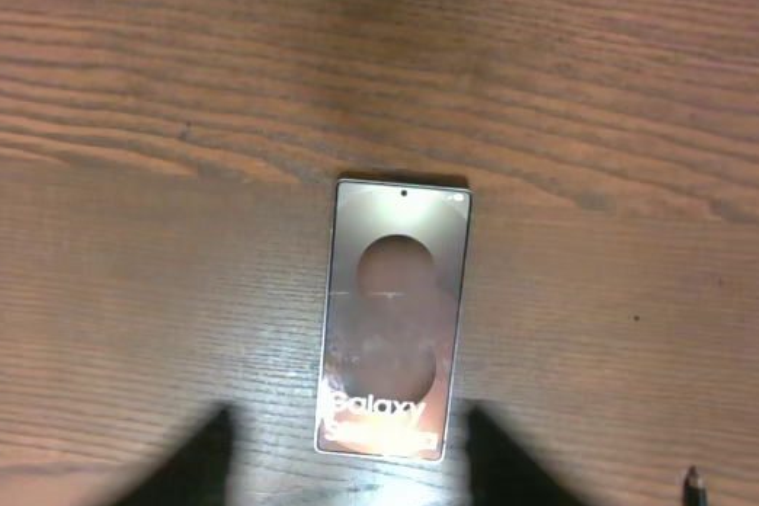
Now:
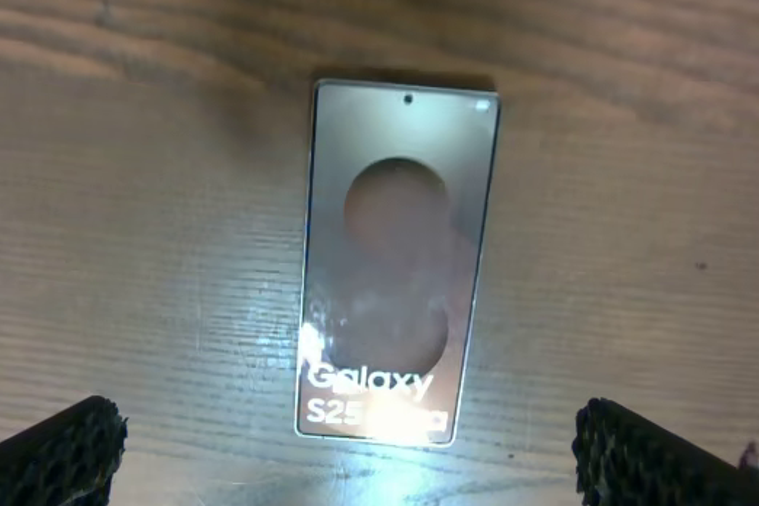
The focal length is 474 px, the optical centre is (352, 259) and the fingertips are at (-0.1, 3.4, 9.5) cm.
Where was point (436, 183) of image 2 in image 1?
[425, 254]
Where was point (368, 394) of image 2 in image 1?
[373, 418]
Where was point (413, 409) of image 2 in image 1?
[409, 431]
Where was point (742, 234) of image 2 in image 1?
[667, 294]
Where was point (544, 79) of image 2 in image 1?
[505, 177]
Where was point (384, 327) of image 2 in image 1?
[386, 364]
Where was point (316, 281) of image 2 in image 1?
[334, 327]
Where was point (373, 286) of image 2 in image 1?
[378, 331]
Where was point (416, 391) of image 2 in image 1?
[412, 416]
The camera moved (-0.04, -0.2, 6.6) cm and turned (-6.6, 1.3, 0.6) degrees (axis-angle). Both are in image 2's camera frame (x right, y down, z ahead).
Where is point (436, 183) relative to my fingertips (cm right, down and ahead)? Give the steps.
In image 1: (425, 254)
Lens distortion: small
Without the rotation = (425, 254) rotated by (6.6, -1.3, -0.6) degrees = (414, 198)
Disparity in x = 414 − 436 = -22 px
Pixels from centre = 414 − 352 = 62 px
Depth = (focal length × move right − pixels from centre × move ahead) ÷ disparity = (474 × (-0.04) − 62 × 6.6) ÷ (-22) = (-18.96 − 409.2) ÷ (-22) = -428.16 ÷ (-22) = 19.5 cm
Right of the camera = (x − centre x) × depth ÷ focal length = (436 − 352) × 19.5 ÷ 474 = 3.5 cm
Down from the camera = (y − centre y) × depth ÷ focal length = (183 − 259) × 19.5 ÷ 474 = -3.1 cm
Offset = (right, down, depth) − fingertips = (3.5, -3.1, 19.5) − (-0.1, 3.4, 9.5) = (3.6, -6.5, 10.0) cm
Between the fingers? no
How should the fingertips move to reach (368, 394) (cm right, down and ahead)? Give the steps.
In image 1: (373, 418)
Lens distortion: small
Without the rotation = (373, 418) rotated by (6.6, -1.3, -0.6) degrees = (363, 359)
Disparity in y = 359 − 394 = -35 px
Pixels from centre = 359 − 259 = 100 px
Depth = (focal length × move down − pixels from centre × move ahead) ÷ disparity = (474 × (-0.2) − 100 × 6.6) ÷ (-35) = (-94.8 − 660) ÷ (-35) = -754.8 ÷ (-35) = 21.6 cm
Right of the camera = (x − centre x) × depth ÷ focal length = (368 − 352) × 21.6 ÷ 474 = 0.7 cm
Down from the camera = (y − centre y) × depth ÷ focal length = (394 − 259) × 21.6 ÷ 474 = 6.2 cm
Offset = (right, down, depth) − fingertips = (0.7, 6.2, 21.6) − (-0.1, 3.4, 9.5) = (0.8, 2.8, 12.1) cm
Between the fingers? no
